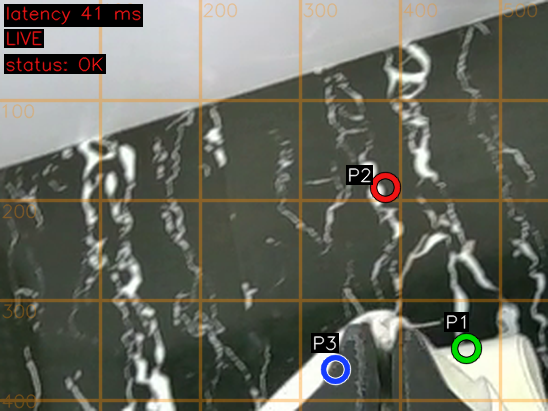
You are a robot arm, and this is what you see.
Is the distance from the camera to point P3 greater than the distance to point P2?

no

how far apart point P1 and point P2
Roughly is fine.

about 11 cm

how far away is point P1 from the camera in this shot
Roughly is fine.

about 39 cm

